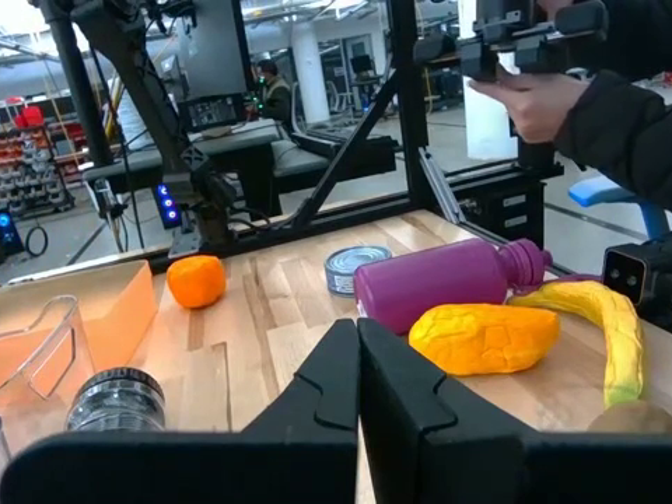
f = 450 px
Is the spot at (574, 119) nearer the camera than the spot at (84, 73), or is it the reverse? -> spot at (574, 119)
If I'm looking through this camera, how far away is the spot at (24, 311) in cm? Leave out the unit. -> 54
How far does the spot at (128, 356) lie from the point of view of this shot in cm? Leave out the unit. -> 47
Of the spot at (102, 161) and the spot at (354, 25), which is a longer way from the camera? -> spot at (354, 25)
